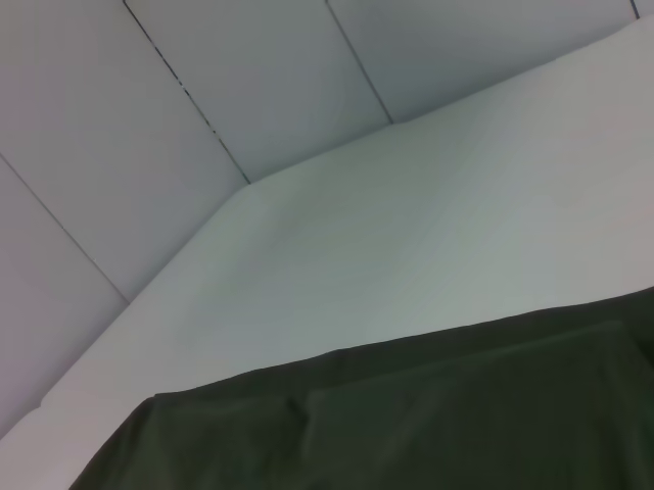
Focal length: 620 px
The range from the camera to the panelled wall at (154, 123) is 115.0 cm.
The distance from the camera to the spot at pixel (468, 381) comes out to 41.7 cm.
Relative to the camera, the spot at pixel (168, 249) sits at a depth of 114.9 cm.
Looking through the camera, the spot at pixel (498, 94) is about 89.0 cm away.
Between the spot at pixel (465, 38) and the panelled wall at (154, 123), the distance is 57.9 cm.
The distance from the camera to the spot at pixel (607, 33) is 83.7 cm.
